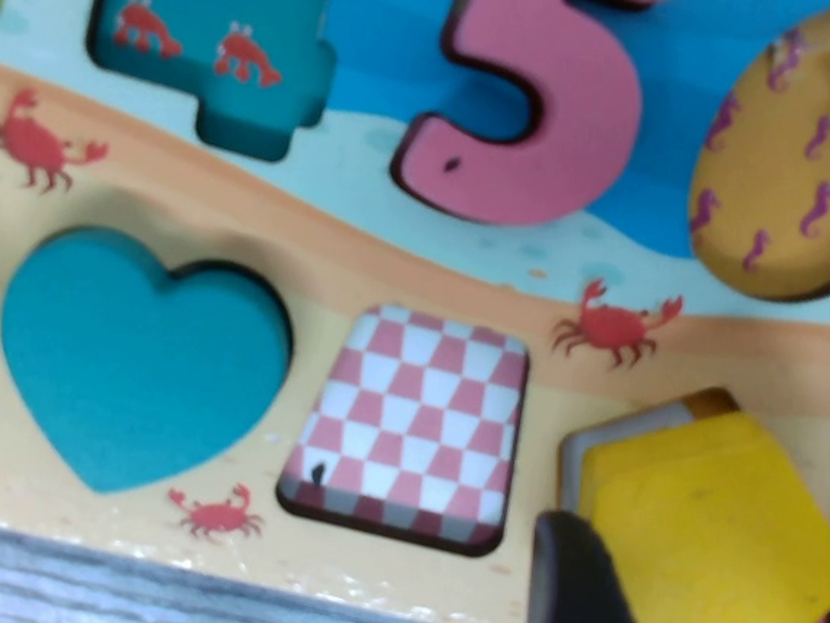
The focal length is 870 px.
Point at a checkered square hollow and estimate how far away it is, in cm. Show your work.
Position in the image: (409, 429)
Endpoints: (384, 534), (436, 318)
Apparent size = sqrt((436 - 384)**2 + (534 - 318)**2) = 222 px
True size ~ 2.7 cm
Depth = focal length * true size / apparent size = 870 * 2.7 / 222 = 10.6 cm
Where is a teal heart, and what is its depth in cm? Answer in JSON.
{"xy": [136, 354], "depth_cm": 8.9}
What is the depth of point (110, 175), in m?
0.089
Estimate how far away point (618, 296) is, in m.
0.094
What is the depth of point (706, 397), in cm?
9.8
